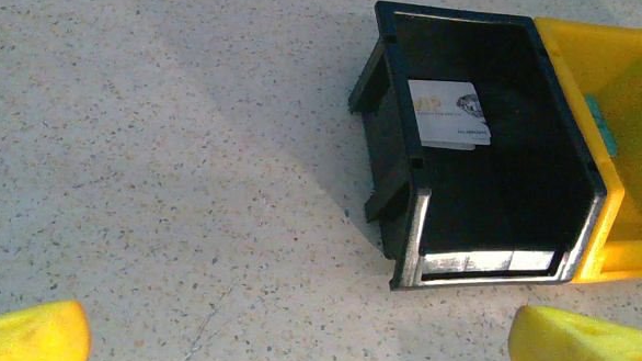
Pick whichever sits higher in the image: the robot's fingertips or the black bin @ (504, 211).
The black bin @ (504, 211) is higher in the image.
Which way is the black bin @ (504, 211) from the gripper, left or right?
Measured against the claw, the black bin @ (504, 211) lies right.
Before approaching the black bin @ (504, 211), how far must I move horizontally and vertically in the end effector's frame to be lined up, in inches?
To center the black bin @ (504, 211) on the tool axis, the gripper moves 5.9 inches right and 3.6 inches down.
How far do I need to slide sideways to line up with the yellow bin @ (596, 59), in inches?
The sideways correction needed to align the end effector with the yellow bin @ (596, 59) is 9.2 inches right.
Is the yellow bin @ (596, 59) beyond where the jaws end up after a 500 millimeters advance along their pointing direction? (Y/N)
N.
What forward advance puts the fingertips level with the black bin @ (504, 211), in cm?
The forward distance from the fingertips along the tool axis to the black bin @ (504, 211) is 19.7 centimeters.
